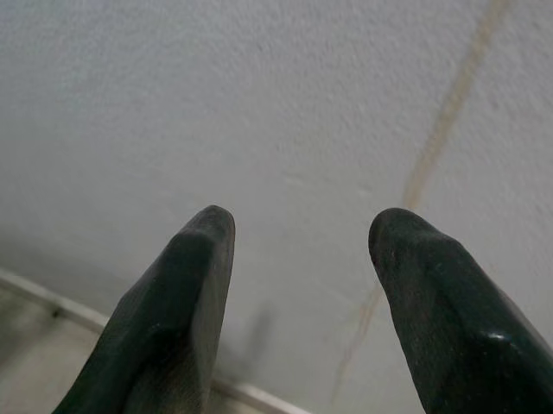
Find the depth of the point at [498, 212]. A rough figure will do. Use a full sentence.
Answer:
The range from the camera to the point at [498, 212] is 17 centimetres.
If I'm looking through this camera, how far away is the point at [336, 227]? A rough figure will do. Use a full sentence.
Answer:
Judging by eye, the point at [336, 227] is 22 centimetres from the camera.
For this image, is the point at [145, 159] less than 11 centimetres away from the camera? Write 1 for yes and 0 for no.
Answer:
0
how far is it the point at [145, 159] to the point at [476, 83]
A rough figure will do. Use a full sentence.
Answer:
A string stretched from the point at [145, 159] to the point at [476, 83] would measure 20 centimetres.
What is the distance between the camera and the point at [411, 257]? A rough figure will do. Use a full sentence.
Answer:
The distance between the lens and the point at [411, 257] is 8 centimetres.
Camera distance of the point at [144, 70]? A rough figure will do. Use a full sentence.
Answer:
Relative to the camera, the point at [144, 70] sits at a depth of 19 centimetres.
